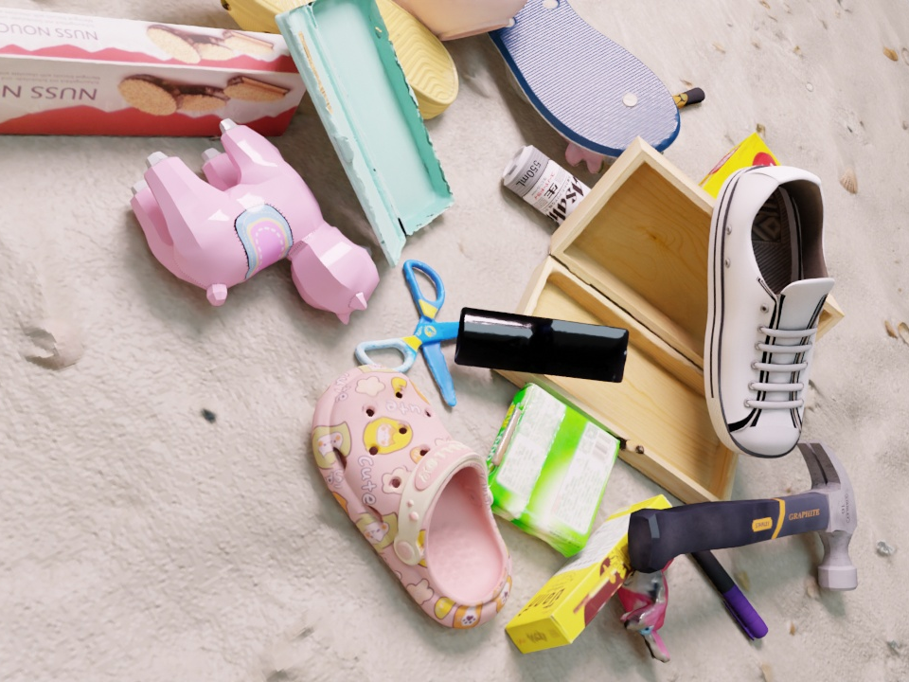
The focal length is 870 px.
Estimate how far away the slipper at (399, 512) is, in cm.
58.4
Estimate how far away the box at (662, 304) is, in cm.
77.7
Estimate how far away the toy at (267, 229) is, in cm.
59.8
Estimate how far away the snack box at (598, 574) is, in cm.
64.7
